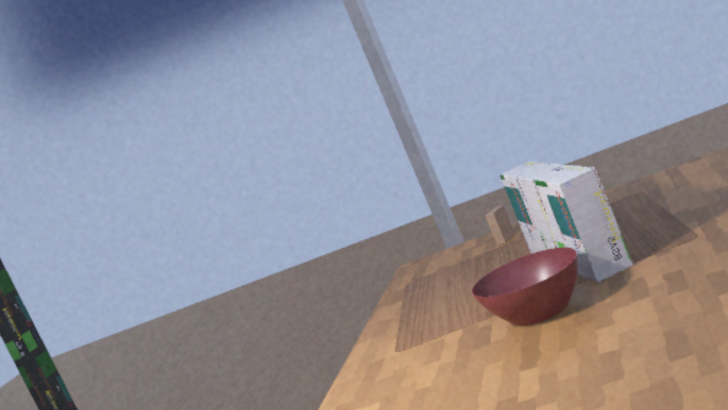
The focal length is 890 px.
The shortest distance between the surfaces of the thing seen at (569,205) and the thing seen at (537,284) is 0.6 inches.
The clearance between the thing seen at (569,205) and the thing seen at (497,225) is 5.9 inches.
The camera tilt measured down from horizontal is 8 degrees.
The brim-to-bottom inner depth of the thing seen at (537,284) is 2.0 inches.
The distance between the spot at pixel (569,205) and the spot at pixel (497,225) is 16.3 inches.
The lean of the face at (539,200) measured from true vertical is 0 degrees.
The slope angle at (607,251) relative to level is 90 degrees.
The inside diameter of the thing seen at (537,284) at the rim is 5.5 inches.
